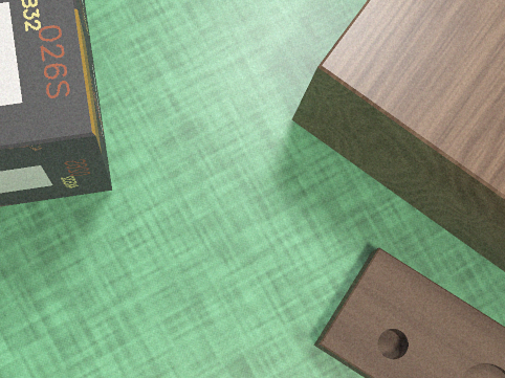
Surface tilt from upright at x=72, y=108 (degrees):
90
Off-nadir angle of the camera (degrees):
13
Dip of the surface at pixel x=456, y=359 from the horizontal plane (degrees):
0
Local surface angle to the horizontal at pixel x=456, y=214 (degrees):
90
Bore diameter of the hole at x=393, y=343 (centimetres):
1.0
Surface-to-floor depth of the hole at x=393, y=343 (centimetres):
0.9
